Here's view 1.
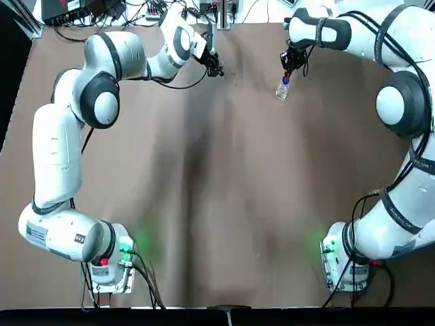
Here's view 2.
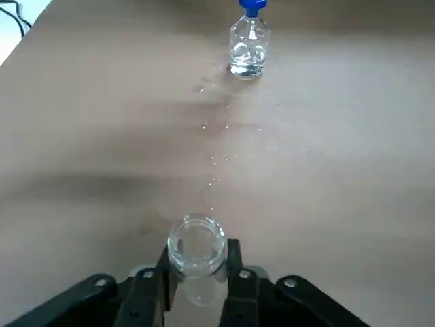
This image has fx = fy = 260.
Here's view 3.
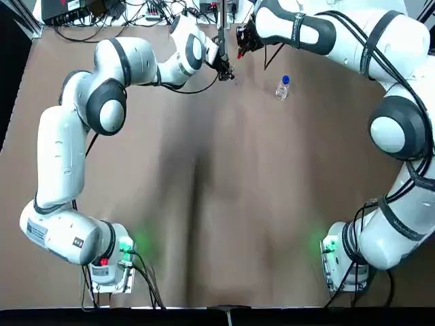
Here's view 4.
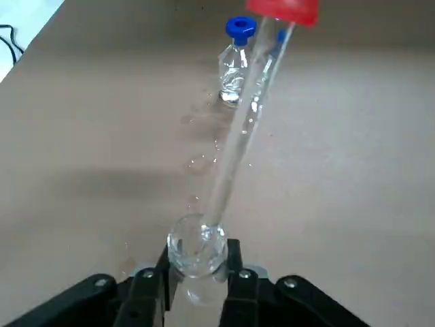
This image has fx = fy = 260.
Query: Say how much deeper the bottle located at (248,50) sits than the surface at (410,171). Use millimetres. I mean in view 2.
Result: 63 millimeters
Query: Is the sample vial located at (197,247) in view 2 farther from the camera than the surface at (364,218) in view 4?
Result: no
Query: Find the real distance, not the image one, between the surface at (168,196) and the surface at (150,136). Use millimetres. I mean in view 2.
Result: 95 millimeters
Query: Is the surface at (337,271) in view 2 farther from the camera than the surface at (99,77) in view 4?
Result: no
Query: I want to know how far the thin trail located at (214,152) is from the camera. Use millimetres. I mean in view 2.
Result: 329 millimeters
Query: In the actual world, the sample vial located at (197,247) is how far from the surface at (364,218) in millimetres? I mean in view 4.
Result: 224 millimeters
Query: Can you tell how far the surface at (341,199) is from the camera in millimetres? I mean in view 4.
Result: 298 millimeters
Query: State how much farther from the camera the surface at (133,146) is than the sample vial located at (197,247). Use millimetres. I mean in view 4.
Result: 216 millimeters
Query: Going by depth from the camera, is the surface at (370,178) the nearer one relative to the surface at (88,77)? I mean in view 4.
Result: yes
